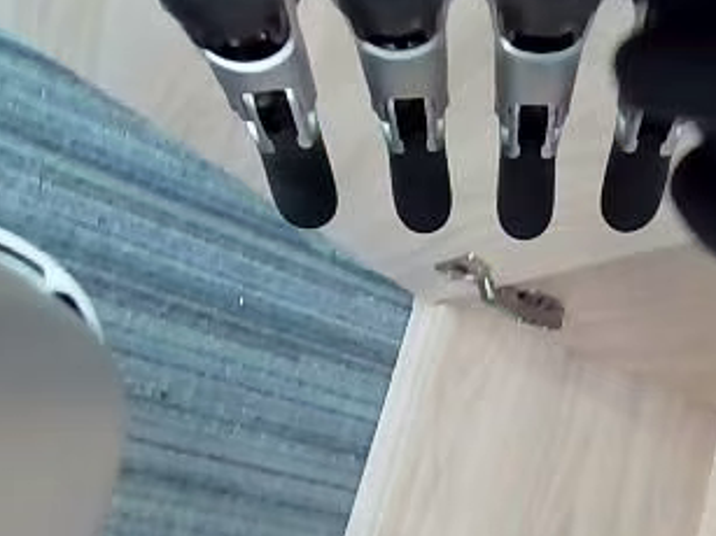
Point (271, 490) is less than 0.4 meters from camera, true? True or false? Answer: false
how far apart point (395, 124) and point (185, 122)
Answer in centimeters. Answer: About 40.9 centimeters.
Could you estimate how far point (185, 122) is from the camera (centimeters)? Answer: Estimated at 53.4 centimeters.
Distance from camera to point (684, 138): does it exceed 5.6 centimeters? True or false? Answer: true
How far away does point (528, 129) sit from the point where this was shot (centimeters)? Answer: That's 15.2 centimeters.
